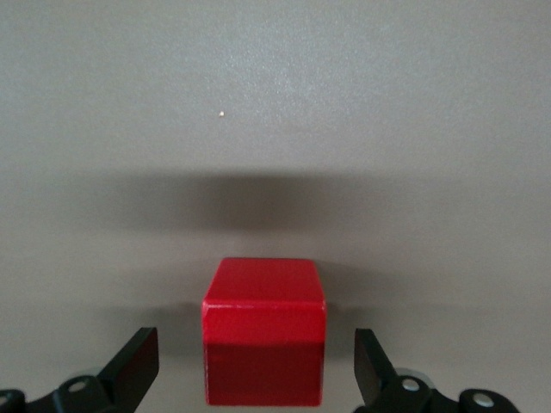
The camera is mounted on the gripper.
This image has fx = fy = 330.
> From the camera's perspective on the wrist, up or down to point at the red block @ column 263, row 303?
Up.
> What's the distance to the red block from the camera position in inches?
About 5.2 inches.
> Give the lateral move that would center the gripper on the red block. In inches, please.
Right 0.2 inches.
